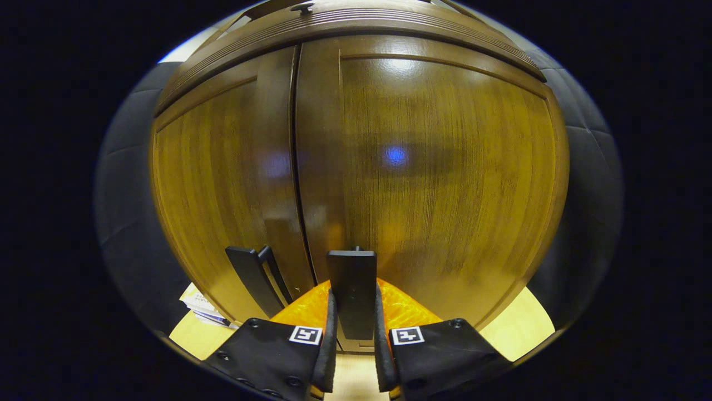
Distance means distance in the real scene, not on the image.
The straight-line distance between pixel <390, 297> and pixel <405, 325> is 3.6 cm.
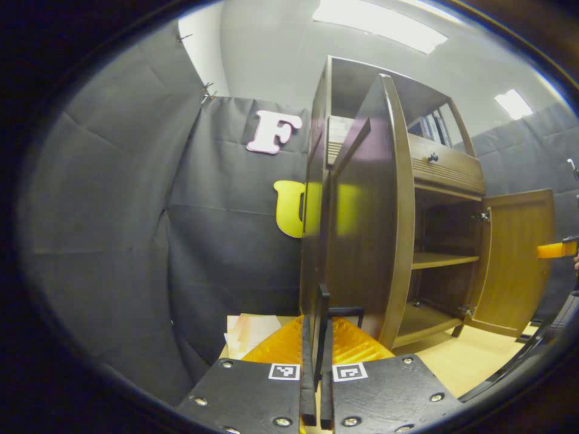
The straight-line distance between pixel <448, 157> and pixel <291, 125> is 89.0 cm.
